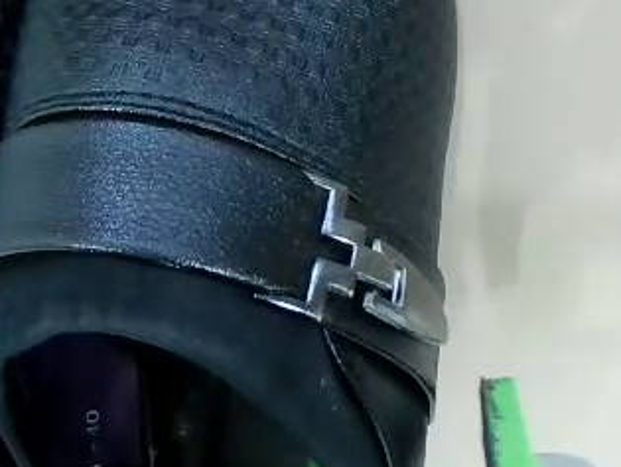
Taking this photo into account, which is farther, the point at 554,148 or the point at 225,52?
the point at 554,148

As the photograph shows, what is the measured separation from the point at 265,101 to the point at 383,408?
5.2cm

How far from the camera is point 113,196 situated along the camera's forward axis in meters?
0.10

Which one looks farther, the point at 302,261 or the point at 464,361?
the point at 464,361

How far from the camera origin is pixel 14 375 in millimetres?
115

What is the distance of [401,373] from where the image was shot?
0.374ft

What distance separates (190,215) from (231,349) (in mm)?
20

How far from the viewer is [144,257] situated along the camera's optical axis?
9.8cm

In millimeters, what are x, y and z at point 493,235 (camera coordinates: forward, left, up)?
(184, -48, -1)

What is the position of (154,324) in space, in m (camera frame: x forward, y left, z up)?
(0.096, 0.021, -0.012)

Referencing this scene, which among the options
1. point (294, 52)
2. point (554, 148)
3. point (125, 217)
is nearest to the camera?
point (125, 217)

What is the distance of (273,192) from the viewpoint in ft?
0.35

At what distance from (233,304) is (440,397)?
0.12 metres

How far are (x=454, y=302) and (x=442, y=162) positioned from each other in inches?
2.31

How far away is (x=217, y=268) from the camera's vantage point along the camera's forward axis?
9.9cm

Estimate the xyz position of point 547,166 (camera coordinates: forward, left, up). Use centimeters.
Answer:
(17.6, -6.1, 1.7)

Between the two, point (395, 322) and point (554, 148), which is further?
point (554, 148)

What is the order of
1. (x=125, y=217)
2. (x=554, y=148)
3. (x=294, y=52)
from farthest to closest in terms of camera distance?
(x=554, y=148), (x=294, y=52), (x=125, y=217)

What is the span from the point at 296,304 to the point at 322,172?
24mm

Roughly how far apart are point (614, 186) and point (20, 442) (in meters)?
0.15

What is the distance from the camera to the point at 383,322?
112 millimetres

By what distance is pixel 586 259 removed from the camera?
0.18 m

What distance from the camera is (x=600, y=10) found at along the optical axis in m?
0.16
